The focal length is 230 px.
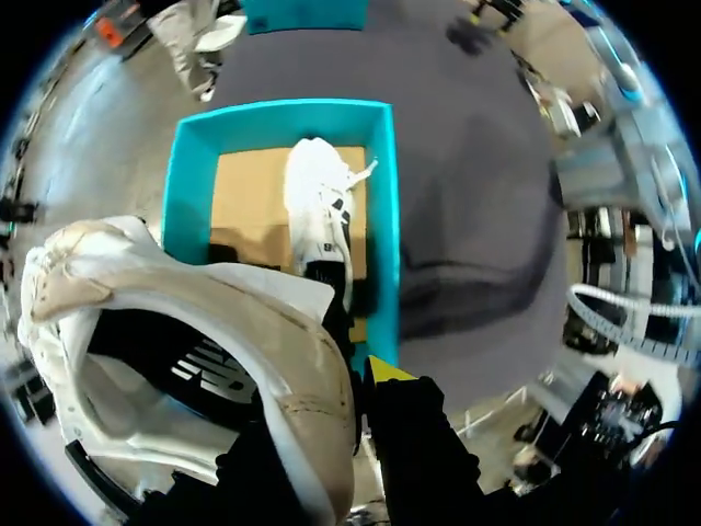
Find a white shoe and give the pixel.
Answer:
(185, 319)

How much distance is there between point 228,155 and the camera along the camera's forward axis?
1.152 ft

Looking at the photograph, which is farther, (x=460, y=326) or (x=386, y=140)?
(x=460, y=326)

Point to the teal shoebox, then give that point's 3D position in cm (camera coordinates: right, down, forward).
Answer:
(183, 193), at (-23.8, -10.8, 26.0)

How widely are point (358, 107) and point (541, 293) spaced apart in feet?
2.05

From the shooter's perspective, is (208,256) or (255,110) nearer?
(255,110)

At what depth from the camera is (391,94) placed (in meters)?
0.39

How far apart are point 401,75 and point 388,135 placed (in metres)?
0.32

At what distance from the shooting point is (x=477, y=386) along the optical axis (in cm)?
46.0

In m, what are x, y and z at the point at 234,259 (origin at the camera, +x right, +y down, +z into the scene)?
(-0.197, -0.016, 0.367)

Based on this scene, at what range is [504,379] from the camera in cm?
47.3

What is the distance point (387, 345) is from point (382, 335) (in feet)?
0.07

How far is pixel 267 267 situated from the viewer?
37.6cm

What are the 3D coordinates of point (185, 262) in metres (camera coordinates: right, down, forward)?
(-0.240, -0.009, 0.281)

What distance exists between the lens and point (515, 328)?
0.46m

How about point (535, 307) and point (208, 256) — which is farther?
point (535, 307)

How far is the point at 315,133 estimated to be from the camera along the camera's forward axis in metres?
0.33

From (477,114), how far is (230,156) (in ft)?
1.87

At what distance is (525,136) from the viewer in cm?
43.8
